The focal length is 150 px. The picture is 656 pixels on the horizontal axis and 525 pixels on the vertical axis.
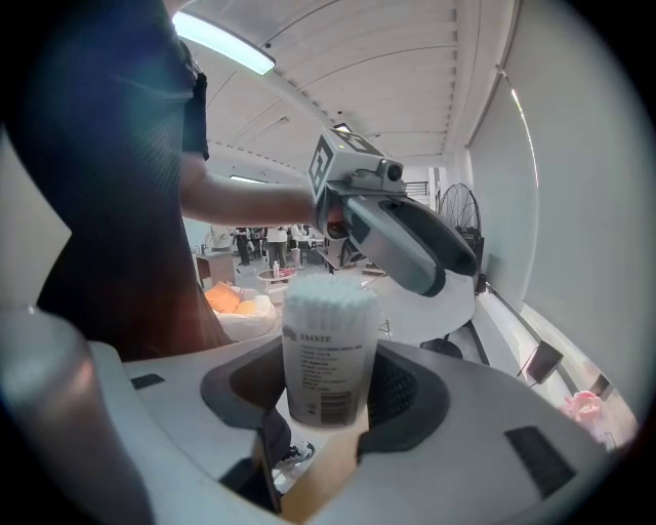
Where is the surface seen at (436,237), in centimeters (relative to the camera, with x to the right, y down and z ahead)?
(10.4, -2.2, 12.9)

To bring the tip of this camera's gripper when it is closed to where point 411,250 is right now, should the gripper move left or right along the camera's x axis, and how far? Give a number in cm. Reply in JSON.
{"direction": "right", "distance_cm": 5.8}

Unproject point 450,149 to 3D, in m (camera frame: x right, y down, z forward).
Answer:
(2.478, -2.242, 2.198)

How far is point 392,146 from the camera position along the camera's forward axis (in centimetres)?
279.0

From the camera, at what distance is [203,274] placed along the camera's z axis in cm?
268.6

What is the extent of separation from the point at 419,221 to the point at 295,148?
12.604 feet

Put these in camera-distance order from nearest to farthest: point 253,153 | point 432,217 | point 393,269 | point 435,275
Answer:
point 435,275
point 393,269
point 432,217
point 253,153

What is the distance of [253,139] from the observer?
2410mm

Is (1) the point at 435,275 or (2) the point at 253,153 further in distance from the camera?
(2) the point at 253,153

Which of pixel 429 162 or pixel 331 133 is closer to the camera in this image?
pixel 331 133

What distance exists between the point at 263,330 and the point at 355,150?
1.782 metres

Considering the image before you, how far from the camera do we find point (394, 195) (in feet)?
0.473

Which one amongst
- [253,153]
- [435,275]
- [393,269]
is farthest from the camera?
[253,153]

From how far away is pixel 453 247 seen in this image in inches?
4.36

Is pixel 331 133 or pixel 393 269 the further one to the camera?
pixel 331 133

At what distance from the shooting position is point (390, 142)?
264.9cm

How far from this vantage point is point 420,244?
88mm

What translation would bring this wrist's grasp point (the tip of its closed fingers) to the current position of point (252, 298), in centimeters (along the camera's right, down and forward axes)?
(-98.1, 45.5, 179.8)

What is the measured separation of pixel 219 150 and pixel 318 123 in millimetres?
2080

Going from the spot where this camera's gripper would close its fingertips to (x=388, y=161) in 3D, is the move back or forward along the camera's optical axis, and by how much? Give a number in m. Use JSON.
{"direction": "forward", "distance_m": 0.030}

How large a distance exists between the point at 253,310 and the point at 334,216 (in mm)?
1791

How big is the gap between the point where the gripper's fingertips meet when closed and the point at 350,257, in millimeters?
101

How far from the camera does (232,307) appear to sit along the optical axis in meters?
1.619

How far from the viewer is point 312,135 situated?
2.535 meters

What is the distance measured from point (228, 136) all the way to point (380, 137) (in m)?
2.942

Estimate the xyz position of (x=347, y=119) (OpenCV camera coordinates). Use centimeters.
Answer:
(34.8, -235.7, 203.3)

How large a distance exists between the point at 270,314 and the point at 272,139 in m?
3.178
